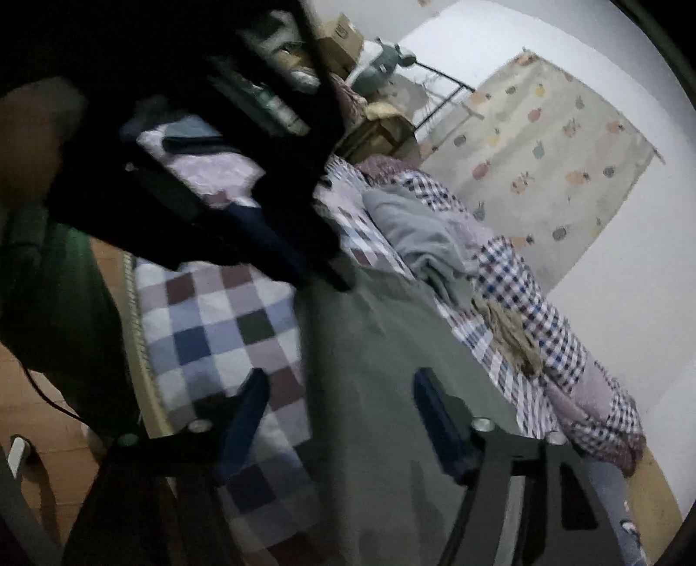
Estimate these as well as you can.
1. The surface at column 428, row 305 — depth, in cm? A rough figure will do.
31
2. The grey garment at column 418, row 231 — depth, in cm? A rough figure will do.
50
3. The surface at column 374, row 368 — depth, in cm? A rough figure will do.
18
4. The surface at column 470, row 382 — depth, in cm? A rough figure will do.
26
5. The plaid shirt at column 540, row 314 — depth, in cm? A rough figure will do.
80
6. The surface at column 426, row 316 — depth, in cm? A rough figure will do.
29
